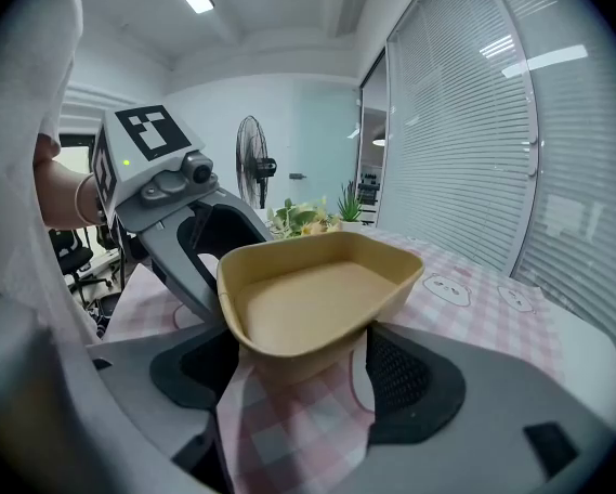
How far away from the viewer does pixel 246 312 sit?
0.123m

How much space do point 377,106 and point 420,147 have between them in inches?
67.15

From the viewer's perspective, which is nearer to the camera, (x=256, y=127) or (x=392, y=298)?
(x=392, y=298)

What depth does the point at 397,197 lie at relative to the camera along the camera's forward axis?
41.65 inches

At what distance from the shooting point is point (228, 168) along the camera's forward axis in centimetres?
199.8

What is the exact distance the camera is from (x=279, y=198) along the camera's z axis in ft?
7.115

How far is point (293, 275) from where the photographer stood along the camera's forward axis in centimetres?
17.5

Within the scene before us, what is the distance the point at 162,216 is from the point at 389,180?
4.546ft

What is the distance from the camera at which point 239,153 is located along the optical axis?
113.2cm

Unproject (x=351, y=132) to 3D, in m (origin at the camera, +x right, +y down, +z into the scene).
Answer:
(0.578, -1.494, 1.840)

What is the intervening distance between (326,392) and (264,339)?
2.38 inches

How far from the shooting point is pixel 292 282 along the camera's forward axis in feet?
0.540

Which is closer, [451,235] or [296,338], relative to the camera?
[296,338]

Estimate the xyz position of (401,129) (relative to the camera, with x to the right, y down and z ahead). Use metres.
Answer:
(0.677, -0.838, 0.929)

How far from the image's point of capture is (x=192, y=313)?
151 millimetres

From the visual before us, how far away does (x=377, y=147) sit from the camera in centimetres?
200.8

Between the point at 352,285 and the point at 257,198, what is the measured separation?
4.499 ft

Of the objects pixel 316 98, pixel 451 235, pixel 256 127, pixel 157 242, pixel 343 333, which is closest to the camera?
pixel 343 333

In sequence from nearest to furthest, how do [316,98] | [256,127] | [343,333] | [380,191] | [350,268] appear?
1. [343,333]
2. [350,268]
3. [256,127]
4. [380,191]
5. [316,98]

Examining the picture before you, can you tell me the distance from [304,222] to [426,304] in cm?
24.6

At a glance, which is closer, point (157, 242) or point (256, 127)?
point (157, 242)

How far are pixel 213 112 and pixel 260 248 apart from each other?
2.752 metres

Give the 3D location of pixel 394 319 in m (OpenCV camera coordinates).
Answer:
(0.097, 0.081, 0.163)
